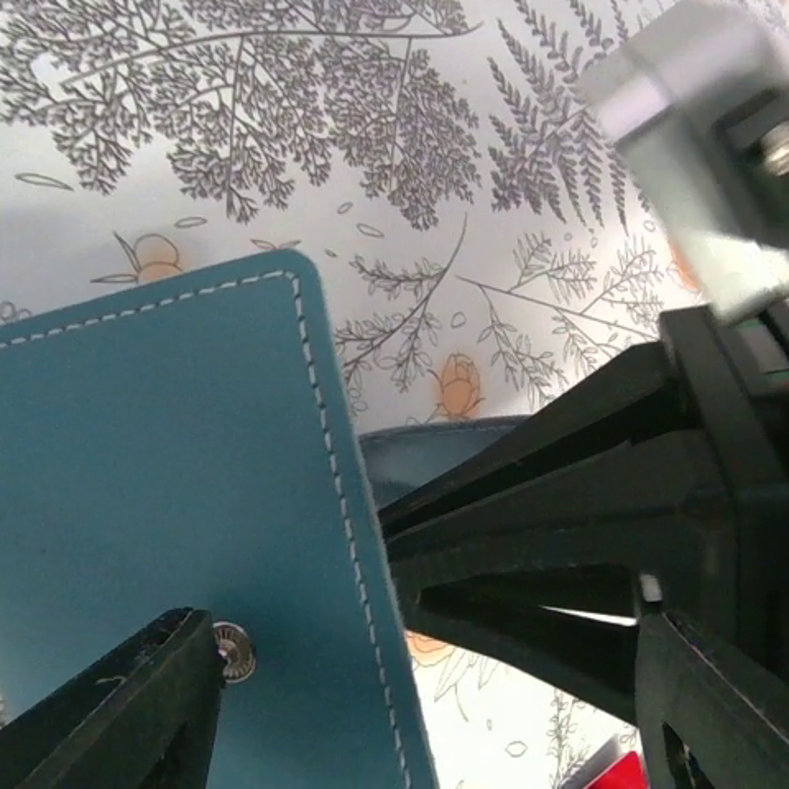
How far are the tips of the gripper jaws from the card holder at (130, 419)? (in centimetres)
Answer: about 5.2 centimetres
